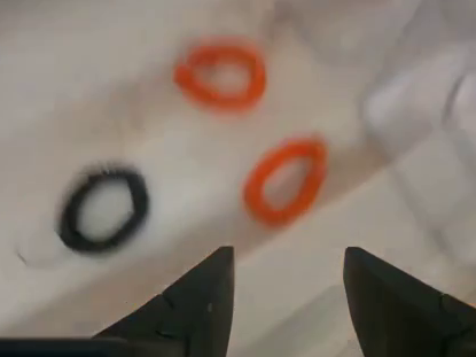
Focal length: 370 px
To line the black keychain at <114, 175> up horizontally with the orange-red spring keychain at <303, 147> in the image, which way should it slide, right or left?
right
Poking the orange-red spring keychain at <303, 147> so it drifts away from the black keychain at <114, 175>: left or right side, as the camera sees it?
left
